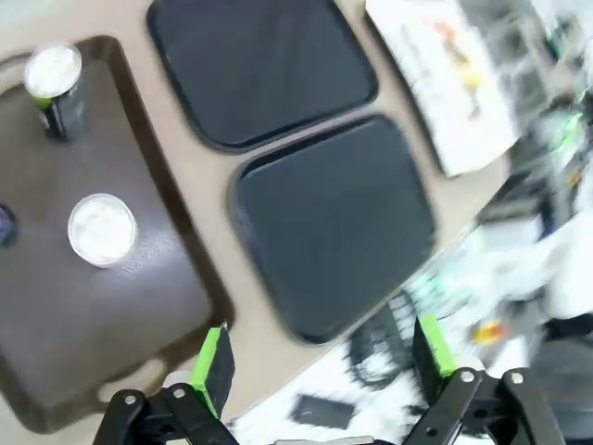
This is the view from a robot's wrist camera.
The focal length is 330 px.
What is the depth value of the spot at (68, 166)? The spot at (68, 166) sits about 29.0 centimetres away.
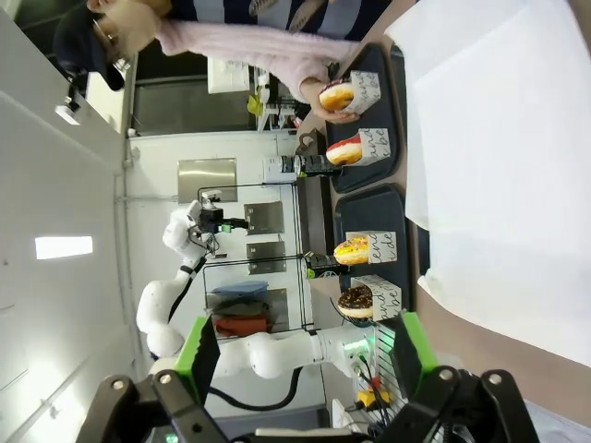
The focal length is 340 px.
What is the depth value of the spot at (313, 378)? The spot at (313, 378) sits about 351.1 centimetres away.
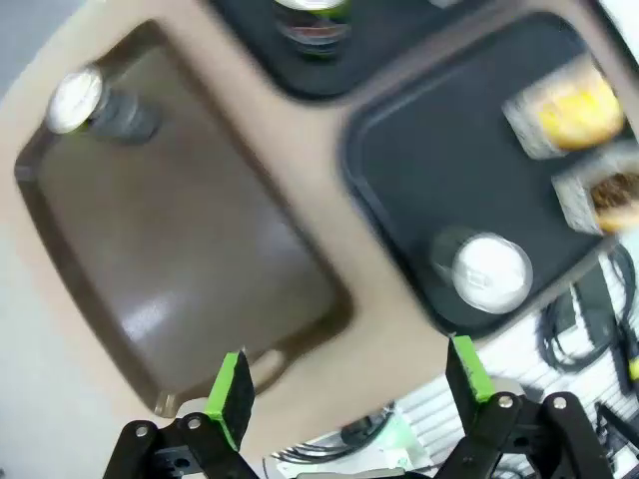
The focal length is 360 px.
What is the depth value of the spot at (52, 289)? The spot at (52, 289) sits about 37.6 centimetres away.
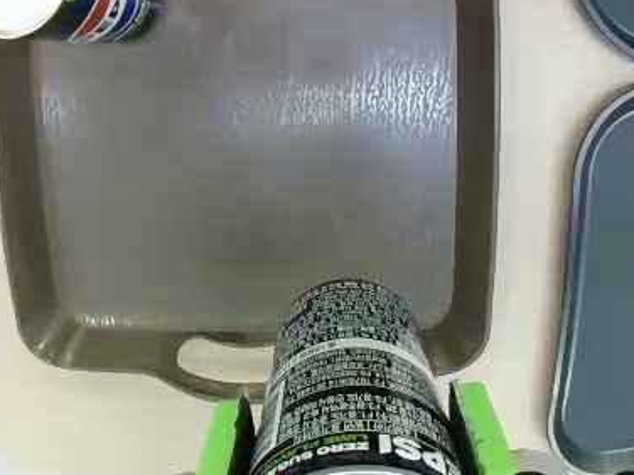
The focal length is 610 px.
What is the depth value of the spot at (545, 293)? The spot at (545, 293) sits about 35.6 centimetres away.
